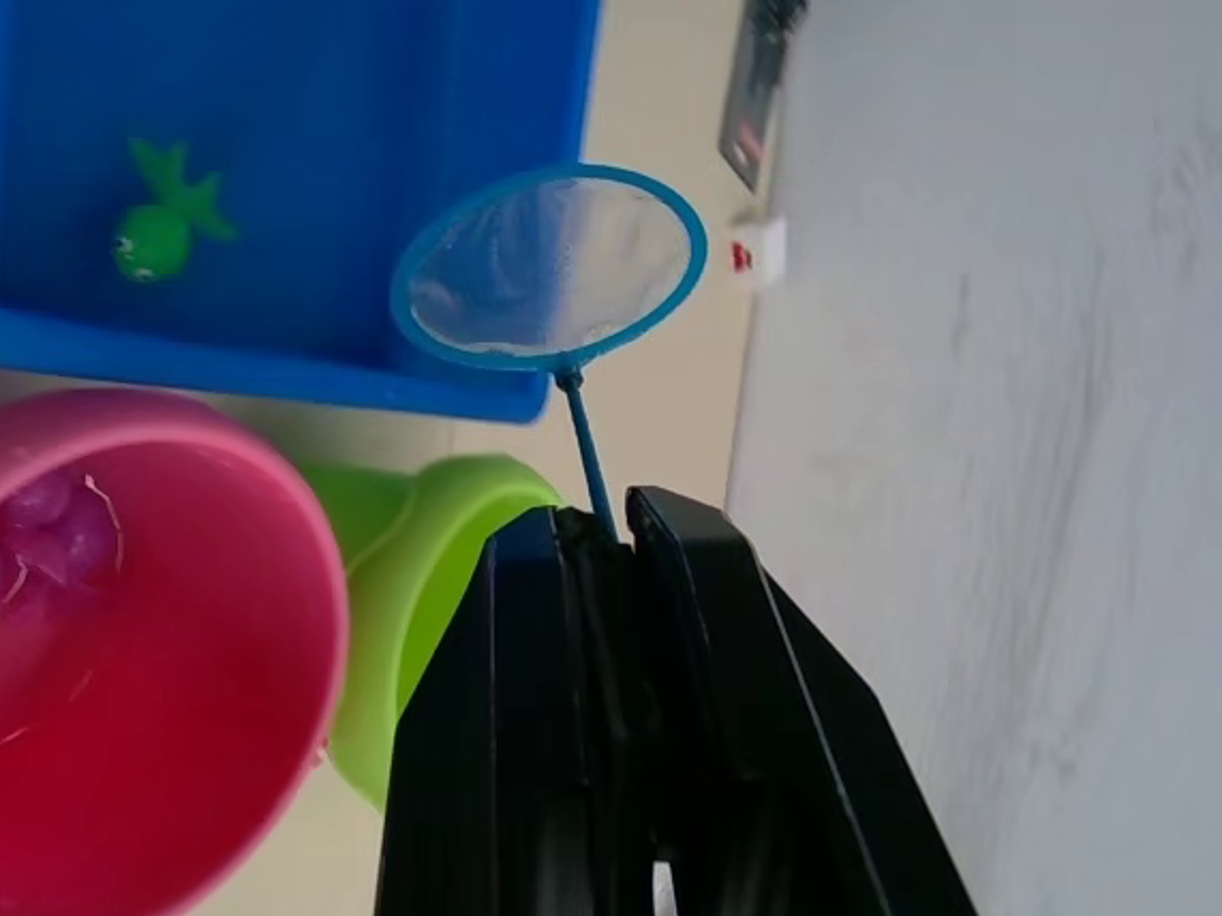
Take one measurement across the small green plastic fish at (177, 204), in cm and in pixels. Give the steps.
Real span ≈ 3.2 cm
Edge pixels: (170, 276), (184, 144)
Apparent span = √((184 − 170)² + (276 − 144)²) = 133 px
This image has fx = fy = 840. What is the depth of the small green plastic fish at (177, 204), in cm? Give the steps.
Distance from the camera = focal length × real span ÷ apparent span = 840 × 3.2 ÷ 133 = 20.2 cm
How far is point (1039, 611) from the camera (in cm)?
61.7
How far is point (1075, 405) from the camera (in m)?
0.59
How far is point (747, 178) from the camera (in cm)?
59.5
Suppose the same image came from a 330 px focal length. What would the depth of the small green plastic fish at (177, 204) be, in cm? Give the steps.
Distance from the camera = focal length × real span ÷ apparent span = 330 × 3.2 ÷ 133 = 7.9 cm
